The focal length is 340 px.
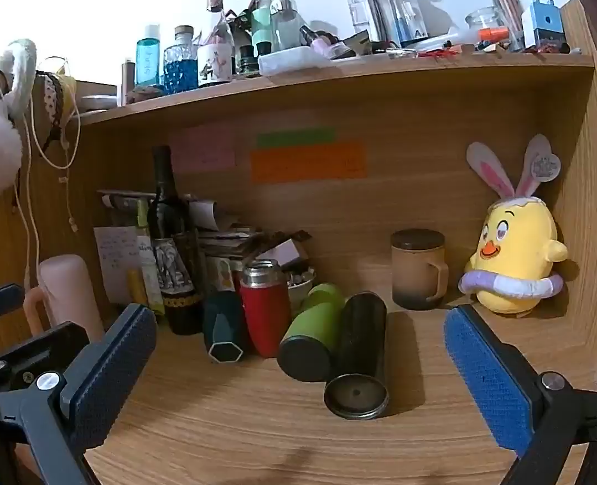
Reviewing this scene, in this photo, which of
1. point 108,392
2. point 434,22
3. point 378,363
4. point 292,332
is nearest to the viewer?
point 108,392

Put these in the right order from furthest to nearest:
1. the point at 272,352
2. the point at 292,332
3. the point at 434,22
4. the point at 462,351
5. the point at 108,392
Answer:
1. the point at 434,22
2. the point at 272,352
3. the point at 292,332
4. the point at 462,351
5. the point at 108,392

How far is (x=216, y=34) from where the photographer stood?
1.292 ft

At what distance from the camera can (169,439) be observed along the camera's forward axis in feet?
0.97

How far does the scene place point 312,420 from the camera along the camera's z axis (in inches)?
12.77

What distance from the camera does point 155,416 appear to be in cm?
32.8

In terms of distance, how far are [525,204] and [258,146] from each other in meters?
0.46

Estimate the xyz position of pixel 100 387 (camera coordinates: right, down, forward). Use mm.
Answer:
(-49, 37, 69)

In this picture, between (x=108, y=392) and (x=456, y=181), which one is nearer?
(x=108, y=392)

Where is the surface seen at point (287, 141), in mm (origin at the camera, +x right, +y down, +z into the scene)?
(-19, -180, 590)

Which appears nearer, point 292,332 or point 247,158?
point 292,332

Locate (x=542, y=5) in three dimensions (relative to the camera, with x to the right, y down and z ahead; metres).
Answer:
(0.333, -0.308, 0.286)

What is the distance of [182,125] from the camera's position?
2.018 feet

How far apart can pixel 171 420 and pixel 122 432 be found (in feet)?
0.20

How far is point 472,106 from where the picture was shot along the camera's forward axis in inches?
19.40

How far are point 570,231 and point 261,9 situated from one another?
1.960 ft

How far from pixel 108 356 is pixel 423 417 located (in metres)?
0.32

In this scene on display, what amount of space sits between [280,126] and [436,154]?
0.919 ft

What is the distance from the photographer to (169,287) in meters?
0.49

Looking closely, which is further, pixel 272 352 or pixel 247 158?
pixel 247 158

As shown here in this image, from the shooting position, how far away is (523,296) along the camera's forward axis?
377 mm

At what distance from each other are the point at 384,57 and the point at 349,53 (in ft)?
0.17

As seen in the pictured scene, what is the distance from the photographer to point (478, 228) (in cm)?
54.8
